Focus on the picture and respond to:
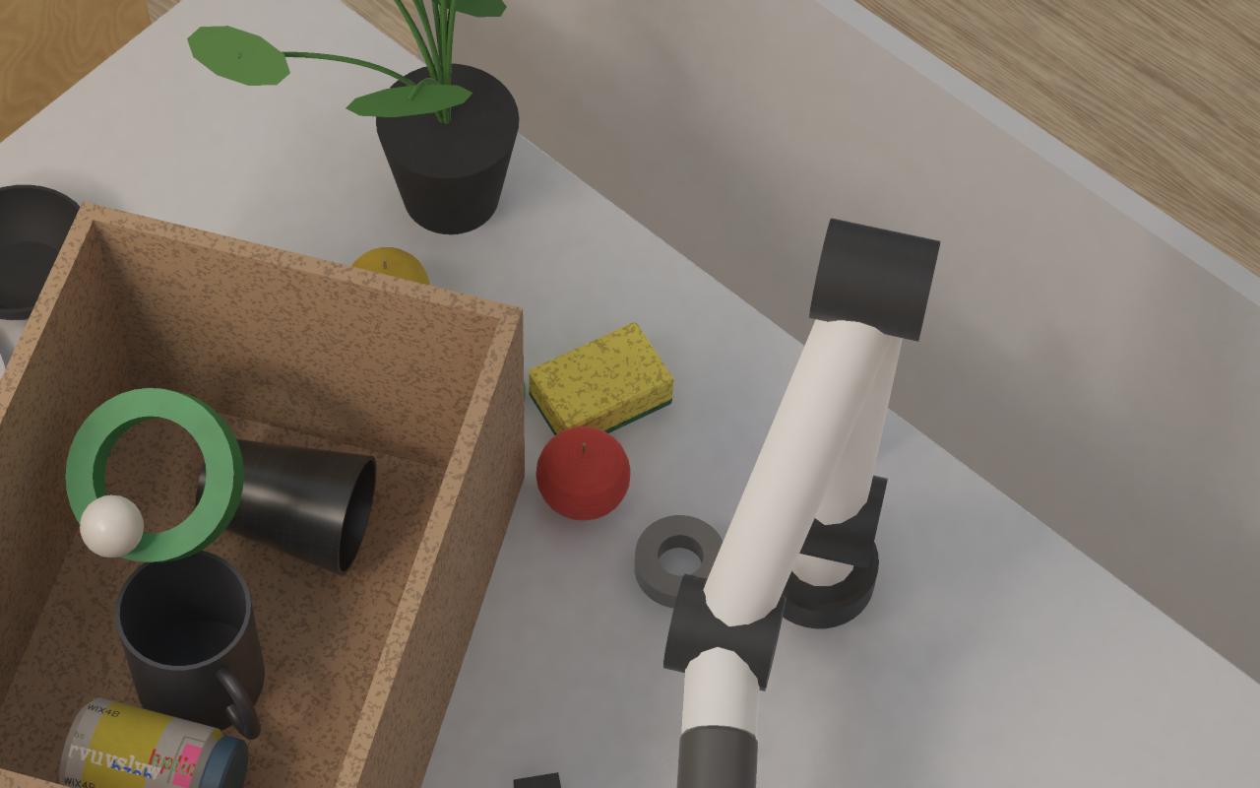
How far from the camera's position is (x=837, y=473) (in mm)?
1722

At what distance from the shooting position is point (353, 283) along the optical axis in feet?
5.693

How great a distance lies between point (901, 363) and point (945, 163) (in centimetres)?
28.8

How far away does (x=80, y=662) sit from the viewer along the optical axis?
182.9 cm

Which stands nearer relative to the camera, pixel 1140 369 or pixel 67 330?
pixel 67 330

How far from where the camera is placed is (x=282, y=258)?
5.720 feet

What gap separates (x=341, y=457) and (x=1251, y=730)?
647 mm

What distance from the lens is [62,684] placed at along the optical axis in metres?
1.820

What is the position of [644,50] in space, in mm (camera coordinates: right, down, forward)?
(12, -284, 2225)

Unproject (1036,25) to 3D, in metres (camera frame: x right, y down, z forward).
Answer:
(0.449, -0.407, 2.972)

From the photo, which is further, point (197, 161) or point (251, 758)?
point (197, 161)

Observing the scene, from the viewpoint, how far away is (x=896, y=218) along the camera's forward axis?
6.973ft

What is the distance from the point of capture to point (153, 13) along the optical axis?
115.98 inches

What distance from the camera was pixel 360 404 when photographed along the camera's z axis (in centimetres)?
186.8

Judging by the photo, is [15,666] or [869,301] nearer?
[869,301]

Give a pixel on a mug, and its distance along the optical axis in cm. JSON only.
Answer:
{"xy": [190, 631], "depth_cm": 183.9}

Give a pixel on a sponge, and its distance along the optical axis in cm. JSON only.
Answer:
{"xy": [602, 383], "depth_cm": 191.9}

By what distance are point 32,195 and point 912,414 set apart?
77.6cm

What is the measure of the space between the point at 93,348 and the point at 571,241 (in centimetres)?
38.8
